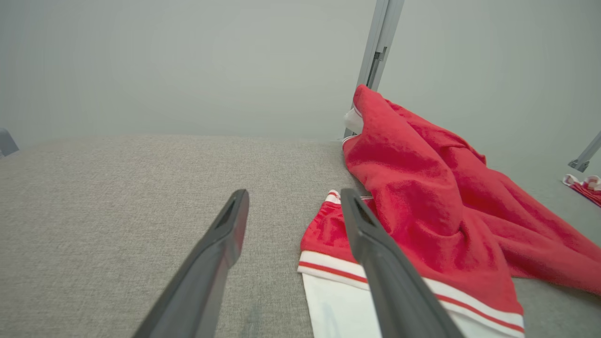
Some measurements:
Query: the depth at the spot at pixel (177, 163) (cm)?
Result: 29.1 cm.
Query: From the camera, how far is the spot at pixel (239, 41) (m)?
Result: 0.546 m.
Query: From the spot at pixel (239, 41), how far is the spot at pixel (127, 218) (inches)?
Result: 19.6 in.
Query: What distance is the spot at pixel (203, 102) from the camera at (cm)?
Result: 61.5 cm.
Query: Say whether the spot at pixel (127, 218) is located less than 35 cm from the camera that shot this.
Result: Yes.
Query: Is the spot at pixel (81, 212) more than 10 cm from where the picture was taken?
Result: Yes.
